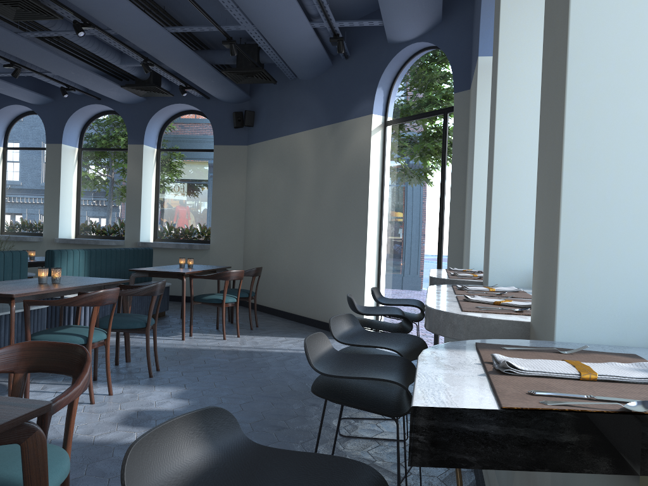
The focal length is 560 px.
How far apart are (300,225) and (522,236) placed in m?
5.22

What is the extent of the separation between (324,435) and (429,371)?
269 cm

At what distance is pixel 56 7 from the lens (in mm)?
5831

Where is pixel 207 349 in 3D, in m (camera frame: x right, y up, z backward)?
(-1.21, -1.10, -5.80)

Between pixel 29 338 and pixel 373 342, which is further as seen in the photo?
pixel 29 338

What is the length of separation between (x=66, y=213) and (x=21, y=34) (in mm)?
4175

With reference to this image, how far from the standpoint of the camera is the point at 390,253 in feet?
21.6

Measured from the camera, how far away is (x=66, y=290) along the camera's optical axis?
4.22 m

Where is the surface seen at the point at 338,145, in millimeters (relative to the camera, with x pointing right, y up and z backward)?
(190, 1240, -7164)

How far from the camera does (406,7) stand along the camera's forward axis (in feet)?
17.1

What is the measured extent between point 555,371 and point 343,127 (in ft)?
20.9

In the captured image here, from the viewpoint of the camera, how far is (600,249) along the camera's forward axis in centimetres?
127

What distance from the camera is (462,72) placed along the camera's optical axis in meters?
5.46

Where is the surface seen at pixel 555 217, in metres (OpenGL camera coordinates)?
(0.55, 0.06, -1.33)

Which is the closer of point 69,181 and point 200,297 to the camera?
point 200,297

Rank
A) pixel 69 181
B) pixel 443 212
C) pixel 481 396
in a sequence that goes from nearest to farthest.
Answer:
pixel 481 396, pixel 443 212, pixel 69 181

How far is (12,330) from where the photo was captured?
370 cm

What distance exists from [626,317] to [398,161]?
5.39 meters

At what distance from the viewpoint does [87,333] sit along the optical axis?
3.93 metres

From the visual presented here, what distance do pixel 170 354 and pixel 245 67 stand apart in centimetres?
412

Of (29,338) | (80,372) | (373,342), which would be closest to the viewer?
(80,372)

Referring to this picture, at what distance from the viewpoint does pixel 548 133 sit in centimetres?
145

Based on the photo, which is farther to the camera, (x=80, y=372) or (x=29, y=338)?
(x=29, y=338)
